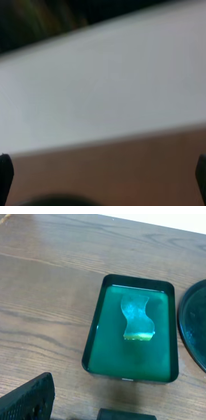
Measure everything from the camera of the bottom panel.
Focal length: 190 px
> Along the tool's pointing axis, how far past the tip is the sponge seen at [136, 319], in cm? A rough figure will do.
31 cm in the pointing direction.
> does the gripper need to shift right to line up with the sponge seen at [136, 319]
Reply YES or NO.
YES
